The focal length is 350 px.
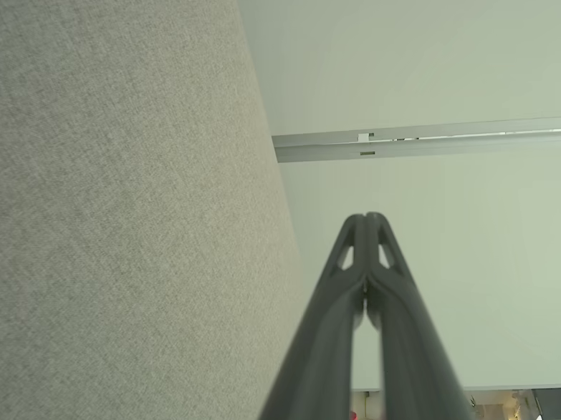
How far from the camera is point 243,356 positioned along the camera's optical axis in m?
0.356

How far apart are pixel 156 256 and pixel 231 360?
0.472 feet

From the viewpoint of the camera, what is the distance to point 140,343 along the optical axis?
0.232m

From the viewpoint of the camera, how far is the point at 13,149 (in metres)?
0.165

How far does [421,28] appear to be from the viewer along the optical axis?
626 millimetres

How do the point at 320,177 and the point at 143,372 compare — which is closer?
the point at 143,372

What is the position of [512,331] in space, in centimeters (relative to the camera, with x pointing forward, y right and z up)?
(97.7, 72.5, -38.7)

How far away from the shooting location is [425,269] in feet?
3.123

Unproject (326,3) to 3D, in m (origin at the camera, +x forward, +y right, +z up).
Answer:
(0.648, 0.087, 0.396)

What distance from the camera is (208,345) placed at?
29.9 cm

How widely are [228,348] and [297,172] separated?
0.603 metres

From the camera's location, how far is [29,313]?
0.564 feet

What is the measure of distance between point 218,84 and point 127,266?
18.6 centimetres

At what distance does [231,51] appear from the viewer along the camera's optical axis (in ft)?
1.192

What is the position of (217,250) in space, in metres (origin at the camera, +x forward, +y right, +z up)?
(0.316, -0.052, -0.034)

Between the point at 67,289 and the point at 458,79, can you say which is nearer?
the point at 67,289

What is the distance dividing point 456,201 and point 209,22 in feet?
2.347

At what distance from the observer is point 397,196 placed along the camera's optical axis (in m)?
0.850

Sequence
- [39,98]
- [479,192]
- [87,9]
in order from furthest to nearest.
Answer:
[479,192] > [87,9] > [39,98]

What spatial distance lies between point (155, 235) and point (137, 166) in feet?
0.150

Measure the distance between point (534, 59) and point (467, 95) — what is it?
14.1 centimetres

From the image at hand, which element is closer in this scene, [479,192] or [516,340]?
[479,192]

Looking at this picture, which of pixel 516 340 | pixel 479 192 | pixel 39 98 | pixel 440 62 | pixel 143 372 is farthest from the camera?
pixel 516 340
